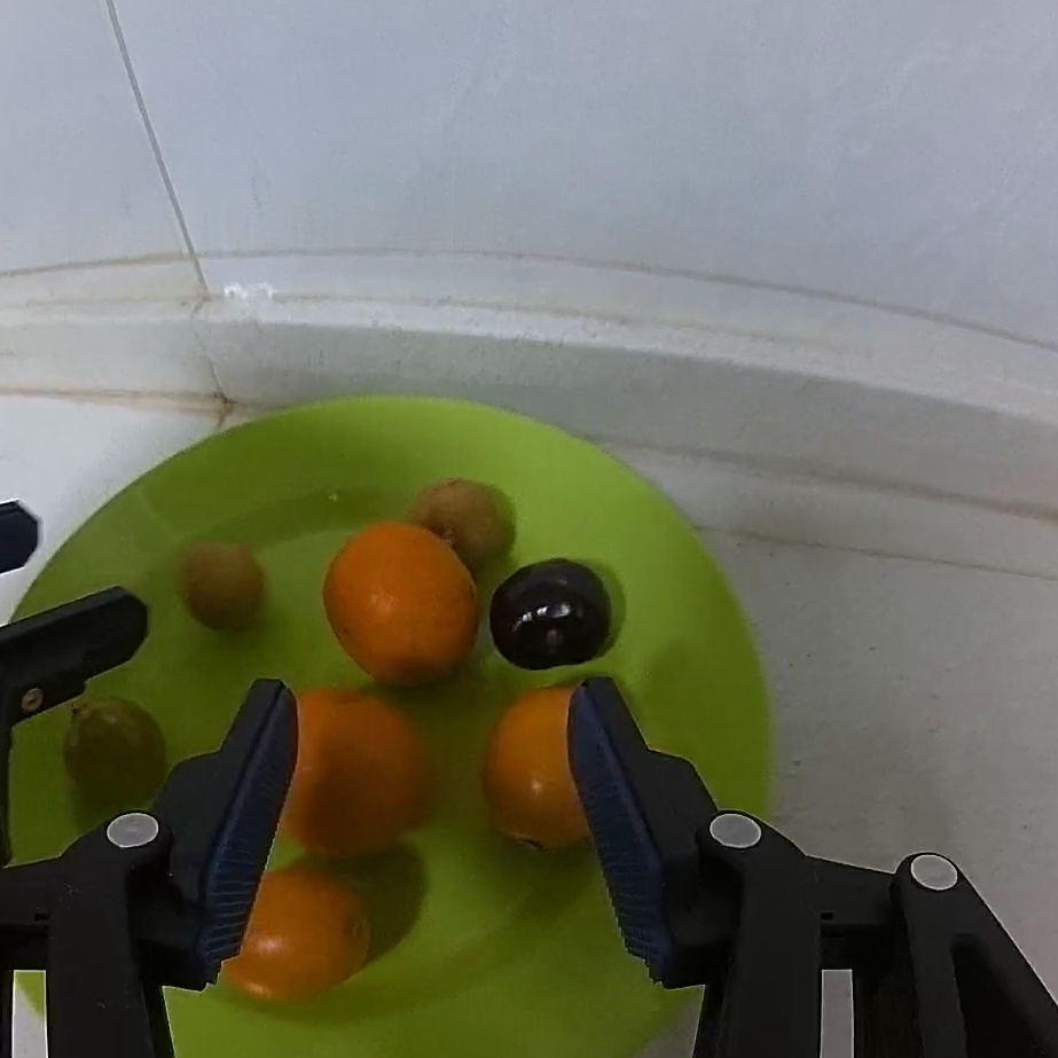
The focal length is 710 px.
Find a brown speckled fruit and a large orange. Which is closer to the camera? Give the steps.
Brown speckled fruit: pixel (221, 578), depth ≈ 18.6 cm
Large orange: pixel (399, 594), depth ≈ 16.0 cm
Comparison: 16.0 < 18.6
Closer: large orange
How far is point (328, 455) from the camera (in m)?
0.23
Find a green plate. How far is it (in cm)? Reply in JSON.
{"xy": [494, 997], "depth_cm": 12.3}
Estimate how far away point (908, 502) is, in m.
0.20
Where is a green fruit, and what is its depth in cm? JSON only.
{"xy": [112, 749], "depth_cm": 15.6}
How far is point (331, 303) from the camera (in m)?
0.23
